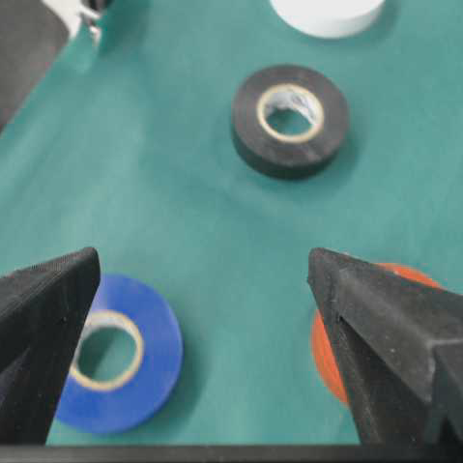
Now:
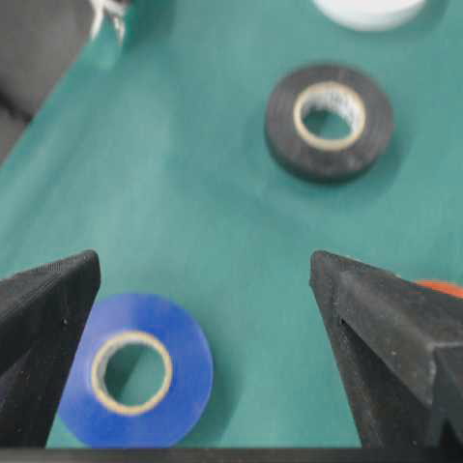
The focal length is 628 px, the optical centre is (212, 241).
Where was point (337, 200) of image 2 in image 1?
[300, 193]
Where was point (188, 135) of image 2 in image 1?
[159, 134]
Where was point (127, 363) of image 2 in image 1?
[100, 343]
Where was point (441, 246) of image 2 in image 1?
[397, 234]
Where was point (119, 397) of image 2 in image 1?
[92, 374]
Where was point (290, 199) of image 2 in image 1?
[255, 192]
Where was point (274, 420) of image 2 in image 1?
[241, 398]
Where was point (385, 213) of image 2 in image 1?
[344, 204]
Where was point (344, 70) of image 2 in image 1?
[303, 73]
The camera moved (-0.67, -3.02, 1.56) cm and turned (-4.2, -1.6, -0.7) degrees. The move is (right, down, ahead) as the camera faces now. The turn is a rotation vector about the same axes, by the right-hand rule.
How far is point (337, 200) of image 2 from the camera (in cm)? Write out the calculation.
Match in image 1: (300, 193)
Lens distortion: small
Without the rotation = (300, 193) rotated by (4.2, 1.6, 0.7) degrees = (320, 147)
Shift in y = 147 − 200 = -53 px
Pixels from centre = 147 − 241 = -94 px
Depth = (focal length × move down − pixels from centre × move ahead) / shift = (628 × (-3.02) − (-94) × 1.56) / (-53) = (-1896.56 − (-146.64)) / (-53) = -1749.92 / (-53) = 33.0 cm
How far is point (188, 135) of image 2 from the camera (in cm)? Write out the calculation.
Match in image 1: (159, 134)
Lens distortion: small
Without the rotation = (159, 134) rotated by (4.2, 1.6, 0.7) degrees = (178, 86)
Shift in y = 86 − 135 = -49 px
Pixels from centre = 86 − 241 = -155 px
Depth = (focal length × move down − pixels from centre × move ahead) / shift = (628 × (-3.02) − (-155) × 1.56) / (-49) = (-1896.56 − (-241.8)) / (-49) = -1654.76 / (-49) = 33.8 cm
